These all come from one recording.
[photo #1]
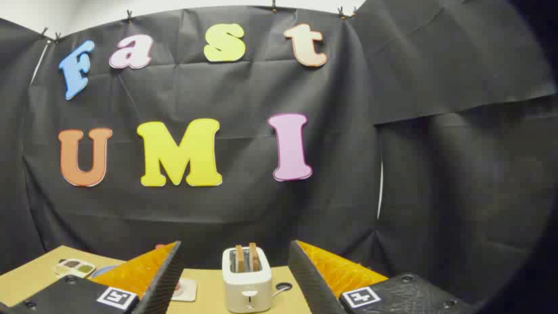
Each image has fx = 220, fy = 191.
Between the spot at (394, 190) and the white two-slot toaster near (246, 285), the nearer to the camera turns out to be the white two-slot toaster near (246, 285).
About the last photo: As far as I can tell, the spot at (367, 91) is nine hundred thirty-one millimetres from the camera.
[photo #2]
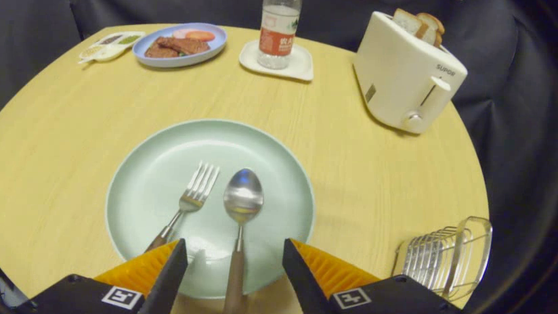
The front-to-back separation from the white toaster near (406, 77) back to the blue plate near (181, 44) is ninety-eight millimetres.
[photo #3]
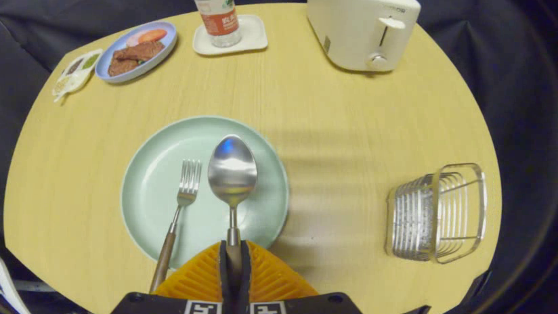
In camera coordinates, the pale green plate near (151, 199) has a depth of two hundred forty-four millimetres.
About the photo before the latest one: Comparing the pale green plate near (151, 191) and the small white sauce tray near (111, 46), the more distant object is the small white sauce tray.
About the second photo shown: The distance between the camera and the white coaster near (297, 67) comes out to three hundred eighty-nine millimetres.
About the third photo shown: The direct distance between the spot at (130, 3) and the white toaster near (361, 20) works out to six hundred seventy-two millimetres.
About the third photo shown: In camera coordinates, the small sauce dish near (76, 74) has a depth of three hundred twenty-two millimetres.
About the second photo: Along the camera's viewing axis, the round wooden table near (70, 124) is two hundred twenty-six millimetres out.
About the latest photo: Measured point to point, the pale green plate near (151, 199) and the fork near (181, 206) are forty-eight millimetres apart.
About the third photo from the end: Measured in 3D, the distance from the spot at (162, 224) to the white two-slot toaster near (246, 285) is five hundred thirty-eight millimetres.
